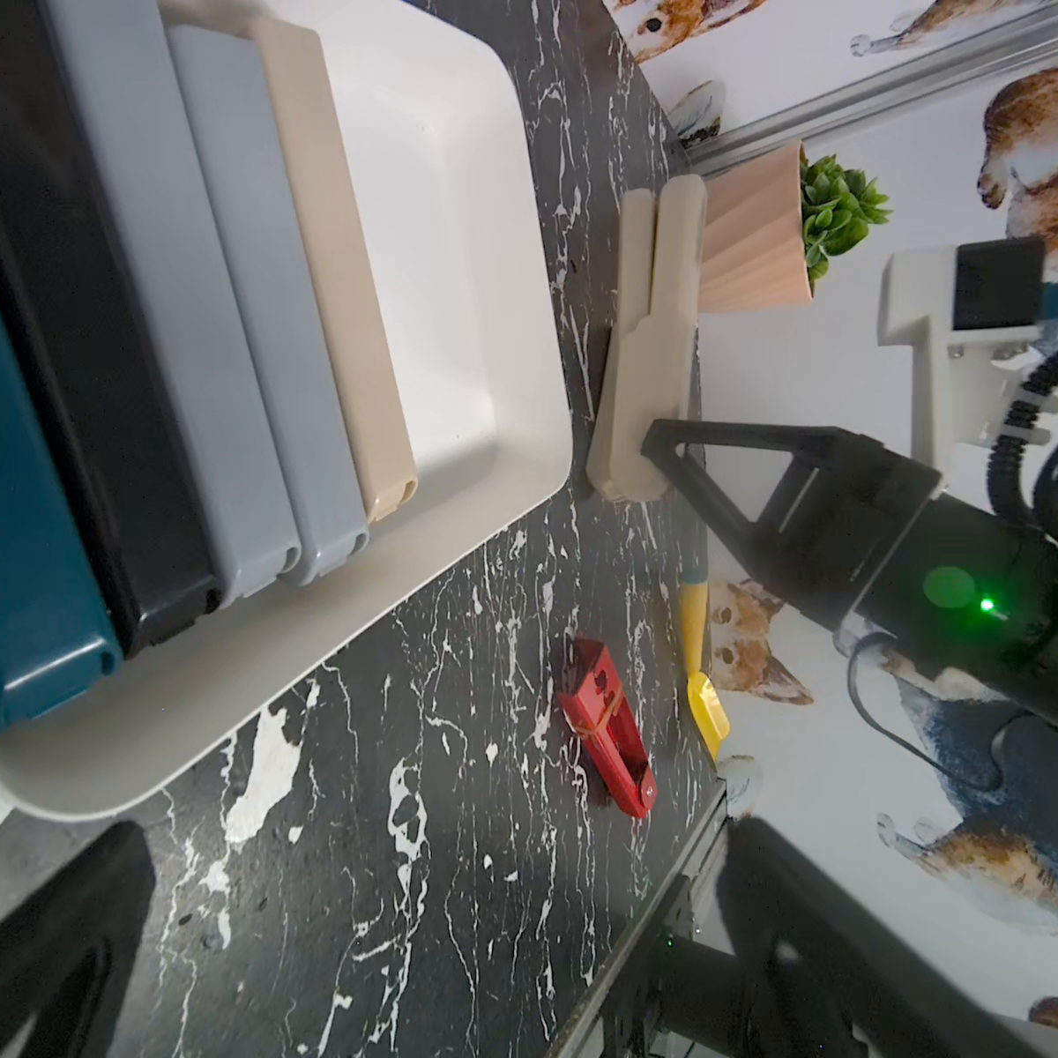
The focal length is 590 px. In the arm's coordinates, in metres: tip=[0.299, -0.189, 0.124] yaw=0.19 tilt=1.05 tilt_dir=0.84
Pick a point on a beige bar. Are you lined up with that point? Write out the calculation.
Beige bar: pixel (296, 75)
Spot straight below the gripper: (200, 771)
Error right in the image ≈ 0.022 m
Error up in the image ≈ 0.173 m
Image right, in the arm's axes = (cos(yaw), sin(yaw)) = (cos(0.19), sin(0.19)) = (0.982, 0.189)
Image up, in the arm's axes = (-sin(yaw), cos(yaw)) = (-0.189, 0.982)
Move = error right × image right + error up × image up = 0.022 × (0.982, 0.189) + 0.173 × (-0.189, 0.982) = (-0.011, 0.174) m
Target = tip + move = (0.299, -0.189) + (-0.011, 0.174) = (0.288, -0.015) m
Distance to move = √((-0.011)² + 0.174²) = 0.174 m
Lined up (within 0.02 m)? 0.174 ≥ 0.02, so no
